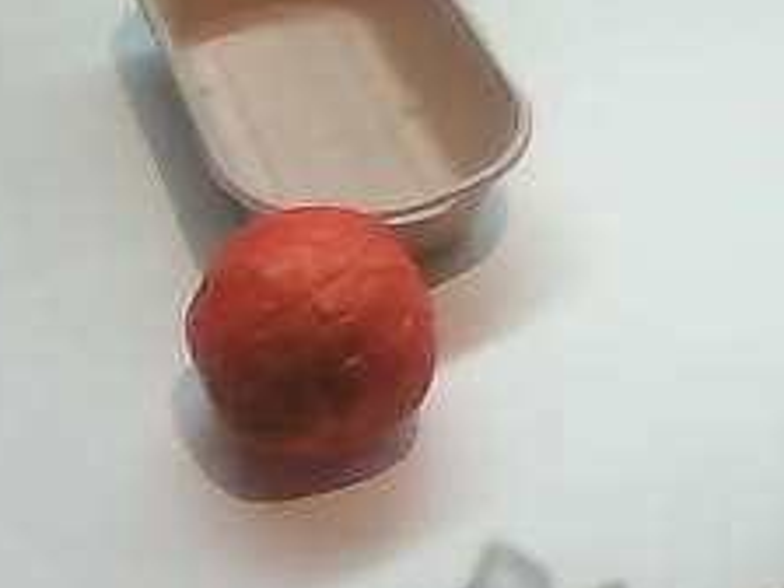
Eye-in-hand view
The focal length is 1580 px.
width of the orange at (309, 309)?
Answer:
6.8 cm
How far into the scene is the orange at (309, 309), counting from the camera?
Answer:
45.3 cm
